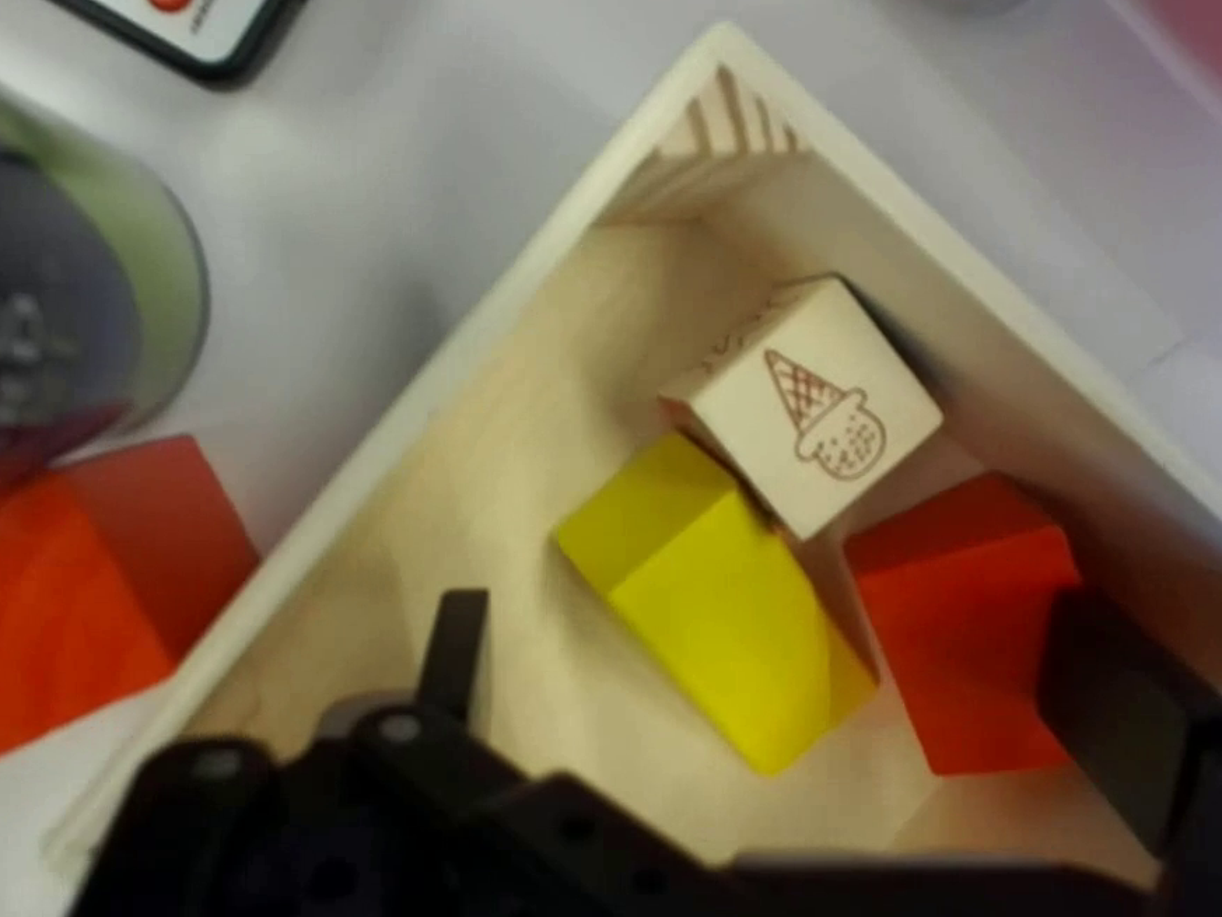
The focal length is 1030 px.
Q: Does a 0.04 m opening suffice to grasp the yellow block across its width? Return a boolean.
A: True
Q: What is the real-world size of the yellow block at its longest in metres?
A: About 0.06 m
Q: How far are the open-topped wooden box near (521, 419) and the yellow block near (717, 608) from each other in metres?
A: About 0.05 m
